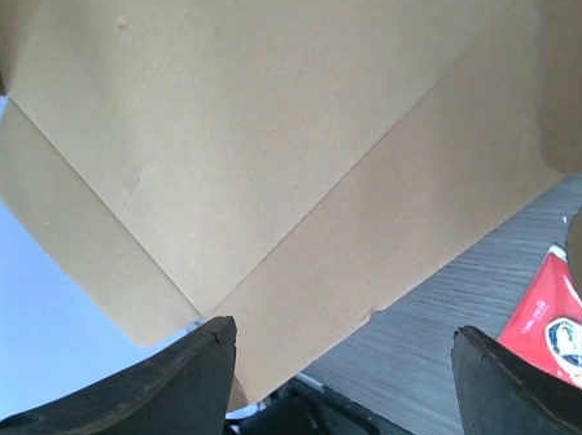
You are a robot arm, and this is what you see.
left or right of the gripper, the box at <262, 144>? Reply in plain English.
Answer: To reach the box at <262, 144>, the hand has to go left.
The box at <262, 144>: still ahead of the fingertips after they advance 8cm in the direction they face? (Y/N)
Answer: Y
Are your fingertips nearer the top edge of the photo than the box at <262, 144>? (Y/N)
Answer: N.
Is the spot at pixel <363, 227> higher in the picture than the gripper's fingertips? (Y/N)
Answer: Y.
